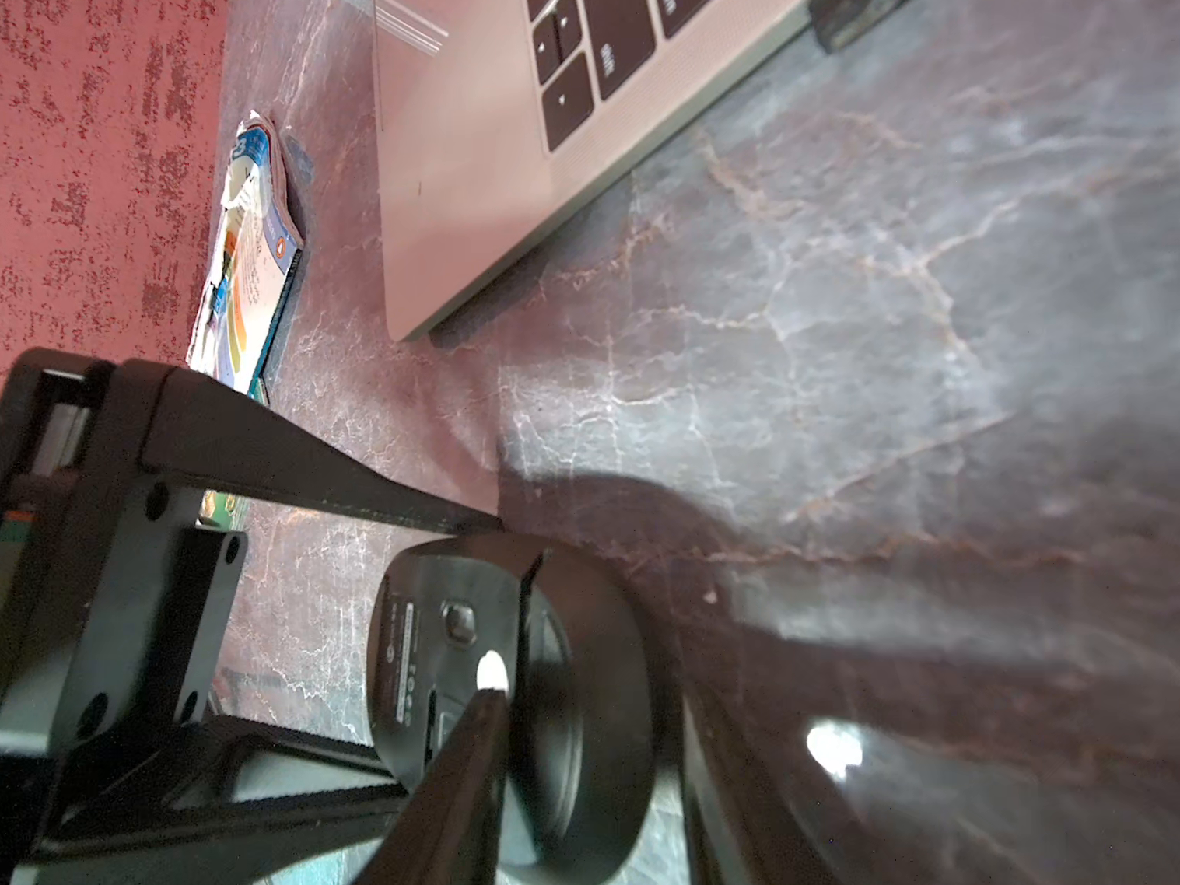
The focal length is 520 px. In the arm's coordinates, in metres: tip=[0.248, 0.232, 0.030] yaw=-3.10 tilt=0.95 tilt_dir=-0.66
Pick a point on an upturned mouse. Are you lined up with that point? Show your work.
Upturned mouse: at (576, 635)
Spot straight below the gripper: (590, 718)
Offset right in the picture ~ 0.003 m
Offset up in the picture ~ 0.016 m
Picture right, in the arm's axes = (cos(yaw), sin(yaw)) = (cos(-3.10), sin(-3.10)) = (-0.999, -0.042)
Picture up, in the arm's axes = (-sin(yaw), cos(yaw)) = (0.042, -0.999)
Move = offset right * picture right + offset up * picture up = 0.003 * (-0.999, -0.042) + 0.016 * (0.042, -0.999) = (-0.002, -0.016) m
New position = tip + move = (0.248, 0.232) + (-0.002, -0.016) = (0.246, 0.216) m
Distance to move = sqrt((-0.002)**2 + (-0.016)**2) = 0.016 m
Lined up (within 0.02 m)? 0.016 < 0.02, so yes
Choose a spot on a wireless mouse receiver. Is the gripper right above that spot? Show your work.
Wireless mouse receiver: at (863, 0)
Spot straight below the gripper: (590, 718)
Offset right in the picture ~ 0.046 m
Offset up in the picture ~ 0.110 m
Picture right, in the arm's axes = (cos(yaw), sin(yaw)) = (cos(-3.10), sin(-3.10)) = (-0.999, -0.042)
Picture up, in the arm's axes = (-sin(yaw), cos(yaw)) = (0.042, -0.999)
Move = offset right * picture right + offset up * picture up = 0.046 * (-0.999, -0.042) + 0.110 * (0.042, -0.999) = (-0.041, -0.112) m
New position = tip + move = (0.248, 0.232) + (-0.041, -0.112) = (0.207, 0.120) m
Distance to move = sqrt((-0.041)**2 + (-0.112)**2) = 0.119 m
Lined up (within 0.02 m)? 0.119 >= 0.02, so no
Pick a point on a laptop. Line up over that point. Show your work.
Laptop: at (463, 166)
Spot straight below the gripper: (590, 718)
Offset right in the picture ~ -0.067 m
Offset up in the picture ~ 0.129 m
Picture right, in the arm's axes = (cos(yaw), sin(yaw)) = (cos(-3.10), sin(-3.10)) = (-0.999, -0.042)
Picture up, in the arm's axes = (-sin(yaw), cos(yaw)) = (0.042, -0.999)
Move = offset right * picture right + offset up * picture up = -0.067 * (-0.999, -0.042) + 0.129 * (0.042, -0.999) = (0.072, -0.126) m
New position = tip + move = (0.248, 0.232) + (0.072, -0.126) = (0.320, 0.106) m
Distance to move = sqrt(0.072**2 + (-0.126)**2) = 0.145 m
Lined up to begin with (within 0.02 m)? 0.145 >= 0.02, so no
